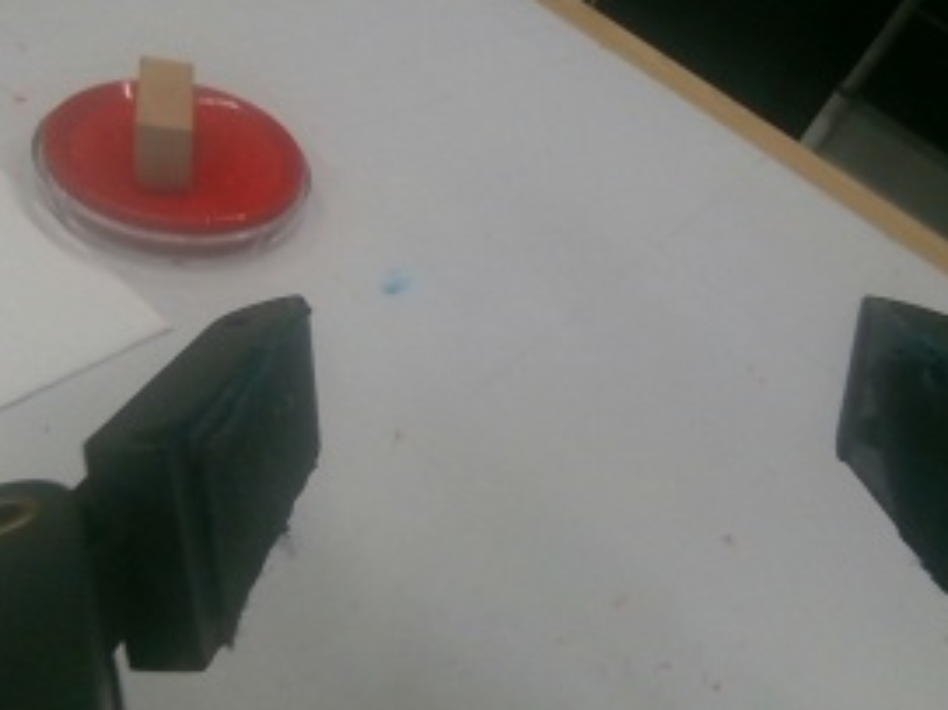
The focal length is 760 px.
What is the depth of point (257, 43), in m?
0.325
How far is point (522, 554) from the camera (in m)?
0.196
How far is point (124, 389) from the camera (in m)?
0.189
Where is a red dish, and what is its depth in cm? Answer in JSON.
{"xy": [250, 169], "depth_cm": 24.2}
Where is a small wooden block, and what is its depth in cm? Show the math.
Pixel: (166, 120)
Endpoints: (164, 61), (164, 190)
Apparent size = 190 - 61 = 129 px
Actual size: about 3.9 cm
Distance from the camera = focal length * actual size / apparent size = 760 * 3.9 / 129 = 23.0 cm
